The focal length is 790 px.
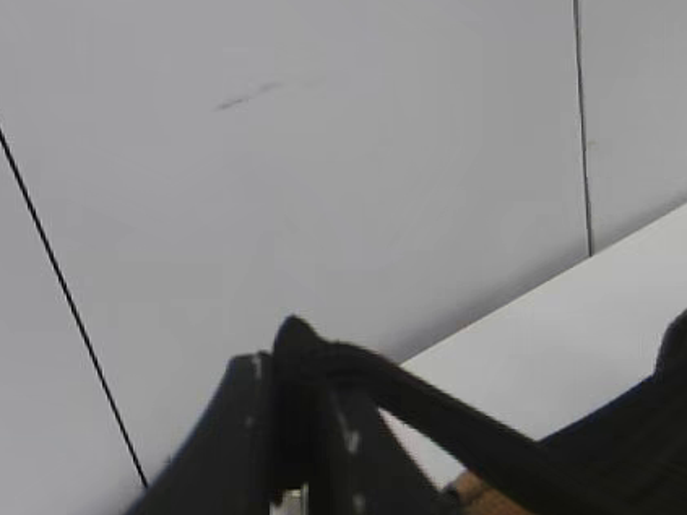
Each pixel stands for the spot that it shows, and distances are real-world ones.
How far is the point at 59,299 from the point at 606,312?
407 mm

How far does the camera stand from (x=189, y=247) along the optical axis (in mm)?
512

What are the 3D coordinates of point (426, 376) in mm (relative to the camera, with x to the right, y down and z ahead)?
(60, 87, 600)

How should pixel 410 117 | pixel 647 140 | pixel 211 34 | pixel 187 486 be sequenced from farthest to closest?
pixel 647 140 > pixel 410 117 > pixel 211 34 > pixel 187 486

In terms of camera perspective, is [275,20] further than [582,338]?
No

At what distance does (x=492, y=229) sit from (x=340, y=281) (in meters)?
0.142

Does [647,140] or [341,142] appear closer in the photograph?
[341,142]

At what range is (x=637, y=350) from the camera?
0.597 meters

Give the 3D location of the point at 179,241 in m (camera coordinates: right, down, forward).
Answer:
(-0.106, -0.010, 0.507)

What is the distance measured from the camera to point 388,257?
0.605 metres

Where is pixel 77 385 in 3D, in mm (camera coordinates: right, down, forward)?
(-172, 83, 510)

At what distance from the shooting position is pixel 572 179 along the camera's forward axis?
675 mm

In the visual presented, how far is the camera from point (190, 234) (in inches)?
20.03

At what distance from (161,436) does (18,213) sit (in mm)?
198

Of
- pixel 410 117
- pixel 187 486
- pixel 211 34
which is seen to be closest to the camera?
pixel 187 486

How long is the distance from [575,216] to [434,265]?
14.5cm

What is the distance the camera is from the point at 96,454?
1.766 feet

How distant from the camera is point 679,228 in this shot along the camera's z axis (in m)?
0.719

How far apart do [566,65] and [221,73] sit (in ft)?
0.937

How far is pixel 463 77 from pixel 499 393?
0.225 metres

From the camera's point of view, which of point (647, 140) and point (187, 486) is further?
point (647, 140)

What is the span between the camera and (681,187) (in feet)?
2.461

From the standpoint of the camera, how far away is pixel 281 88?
0.501 metres
